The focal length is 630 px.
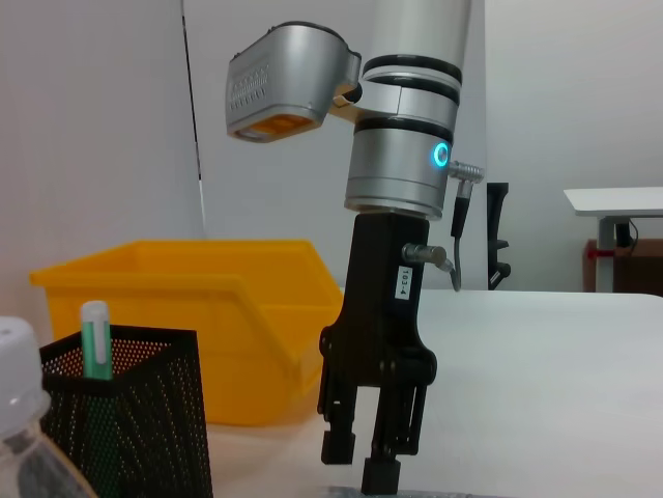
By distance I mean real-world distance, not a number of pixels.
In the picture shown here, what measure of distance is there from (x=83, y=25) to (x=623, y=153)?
2.094 meters

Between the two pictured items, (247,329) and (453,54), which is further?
(247,329)

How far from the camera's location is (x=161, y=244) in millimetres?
604

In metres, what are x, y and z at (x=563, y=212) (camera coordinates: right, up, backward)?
(0.884, 0.147, -2.358)

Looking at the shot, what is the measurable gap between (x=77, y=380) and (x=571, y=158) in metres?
2.291

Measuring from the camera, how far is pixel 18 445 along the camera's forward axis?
0.133m

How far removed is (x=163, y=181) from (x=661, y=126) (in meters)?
2.035

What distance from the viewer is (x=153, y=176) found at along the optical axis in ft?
2.629

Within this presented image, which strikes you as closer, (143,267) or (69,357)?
(69,357)

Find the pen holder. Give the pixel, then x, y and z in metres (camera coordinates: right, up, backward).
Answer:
[125,416], at (-0.094, -0.078, -0.301)

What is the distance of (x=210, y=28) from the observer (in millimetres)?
863

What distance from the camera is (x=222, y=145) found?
2.941 feet

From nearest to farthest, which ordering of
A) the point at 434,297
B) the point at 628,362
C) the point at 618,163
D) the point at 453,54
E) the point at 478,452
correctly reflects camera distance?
the point at 453,54 → the point at 478,452 → the point at 628,362 → the point at 434,297 → the point at 618,163

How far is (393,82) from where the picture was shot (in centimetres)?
32.0

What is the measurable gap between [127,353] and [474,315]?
44.9 centimetres

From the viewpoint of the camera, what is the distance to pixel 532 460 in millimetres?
414

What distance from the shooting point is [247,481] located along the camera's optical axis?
408 mm

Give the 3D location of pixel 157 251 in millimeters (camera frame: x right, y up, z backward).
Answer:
(-159, 0, -606)
